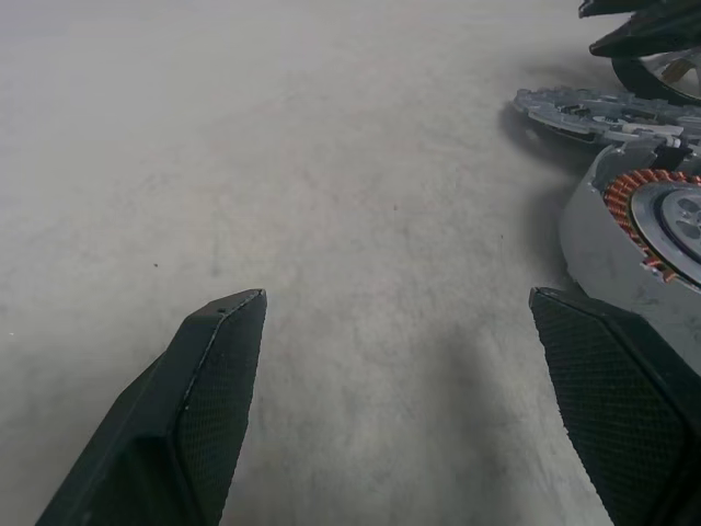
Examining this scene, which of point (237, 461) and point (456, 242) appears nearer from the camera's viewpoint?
point (237, 461)

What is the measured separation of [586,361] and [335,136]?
0.399 feet

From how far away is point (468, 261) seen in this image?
0.422 feet

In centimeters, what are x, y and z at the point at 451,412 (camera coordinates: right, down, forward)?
(2.3, 3.3, 9.6)

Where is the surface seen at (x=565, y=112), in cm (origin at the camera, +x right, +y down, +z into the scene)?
(8.8, -6.3, 17.5)

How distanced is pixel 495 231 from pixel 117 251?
4.45 inches

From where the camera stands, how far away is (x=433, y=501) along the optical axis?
0.083 metres

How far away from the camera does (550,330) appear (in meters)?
0.093

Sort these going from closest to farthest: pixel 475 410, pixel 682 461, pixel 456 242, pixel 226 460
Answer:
pixel 682 461 → pixel 226 460 → pixel 475 410 → pixel 456 242

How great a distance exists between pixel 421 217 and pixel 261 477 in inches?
3.54

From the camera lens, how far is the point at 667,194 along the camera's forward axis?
12.7 cm

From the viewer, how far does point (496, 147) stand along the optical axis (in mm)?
173

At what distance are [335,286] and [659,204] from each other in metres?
0.097

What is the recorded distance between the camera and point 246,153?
15.4 centimetres

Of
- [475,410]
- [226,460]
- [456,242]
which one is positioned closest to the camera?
[226,460]

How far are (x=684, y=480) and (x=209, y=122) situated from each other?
0.168 meters

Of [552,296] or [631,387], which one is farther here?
[552,296]

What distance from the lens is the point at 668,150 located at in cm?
14.1

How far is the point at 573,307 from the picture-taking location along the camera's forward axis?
0.083 meters

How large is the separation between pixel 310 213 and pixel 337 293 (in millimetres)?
33

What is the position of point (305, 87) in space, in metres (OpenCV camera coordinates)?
(-0.020, -0.079, 0.191)

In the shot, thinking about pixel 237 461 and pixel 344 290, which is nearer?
pixel 237 461

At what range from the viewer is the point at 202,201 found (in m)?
0.135
